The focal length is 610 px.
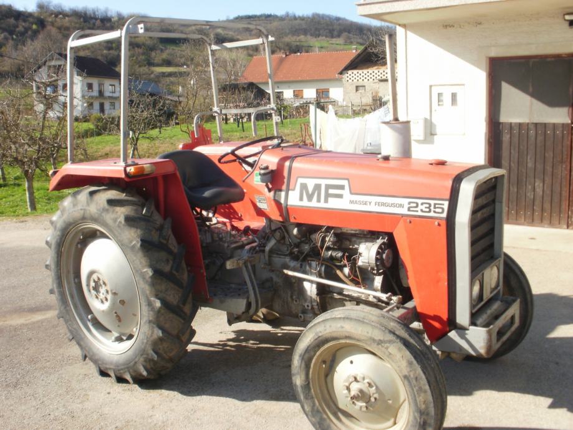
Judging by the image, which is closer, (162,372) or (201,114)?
(162,372)

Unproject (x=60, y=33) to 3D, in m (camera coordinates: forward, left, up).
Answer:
(60.19, 22.32, 17.97)

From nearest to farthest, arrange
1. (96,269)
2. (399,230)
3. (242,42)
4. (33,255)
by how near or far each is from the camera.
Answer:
(399,230) → (96,269) → (242,42) → (33,255)

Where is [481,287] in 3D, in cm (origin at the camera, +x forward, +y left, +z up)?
(356, -114, -42)

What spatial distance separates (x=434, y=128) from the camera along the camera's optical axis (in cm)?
852

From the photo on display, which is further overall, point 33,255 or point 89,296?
point 33,255

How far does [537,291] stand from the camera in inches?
223

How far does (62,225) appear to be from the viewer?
4207mm

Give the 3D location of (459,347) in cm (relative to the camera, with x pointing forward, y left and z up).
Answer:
(328, -93, -71)

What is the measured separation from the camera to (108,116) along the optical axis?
20.9 metres

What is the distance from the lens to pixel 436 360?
3014 mm

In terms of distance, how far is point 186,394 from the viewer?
3.96 m

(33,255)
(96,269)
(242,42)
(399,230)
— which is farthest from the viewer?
(33,255)

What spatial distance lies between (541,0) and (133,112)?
1170 centimetres

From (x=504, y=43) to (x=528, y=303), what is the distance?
474 centimetres

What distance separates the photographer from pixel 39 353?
4.70m

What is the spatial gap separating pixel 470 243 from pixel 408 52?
5.81m

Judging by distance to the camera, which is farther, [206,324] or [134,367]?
[206,324]

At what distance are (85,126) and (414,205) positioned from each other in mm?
27773

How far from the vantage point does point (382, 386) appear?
316 cm

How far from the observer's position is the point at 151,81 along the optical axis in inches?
1679

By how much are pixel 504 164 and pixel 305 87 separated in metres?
56.2

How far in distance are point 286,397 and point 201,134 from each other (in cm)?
260
